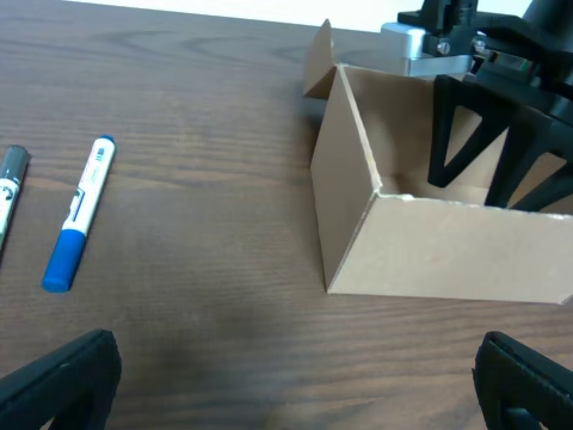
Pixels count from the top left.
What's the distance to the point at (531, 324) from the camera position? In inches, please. 10.9 in or so.
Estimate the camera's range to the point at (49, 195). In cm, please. It's roughly 28.1 cm from the lens.
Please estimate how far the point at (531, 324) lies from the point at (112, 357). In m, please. Around 0.291 m.
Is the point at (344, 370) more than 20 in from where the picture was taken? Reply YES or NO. NO
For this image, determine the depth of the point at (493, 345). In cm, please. Somewhere near 8.7 cm.
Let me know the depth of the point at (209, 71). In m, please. I'd estimate 0.443 m.
